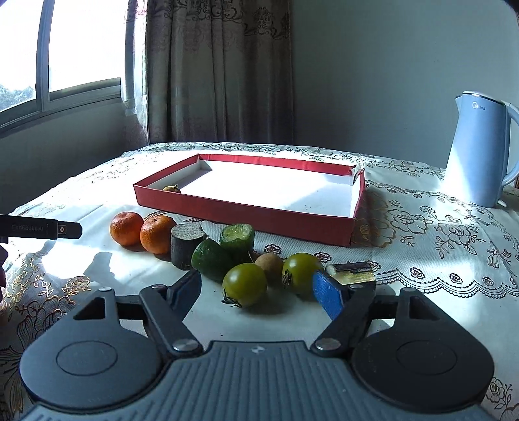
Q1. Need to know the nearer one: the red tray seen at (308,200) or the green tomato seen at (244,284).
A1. The green tomato

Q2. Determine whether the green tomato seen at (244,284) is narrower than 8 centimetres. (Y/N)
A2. Y

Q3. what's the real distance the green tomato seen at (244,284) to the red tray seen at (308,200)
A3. 8.2 inches

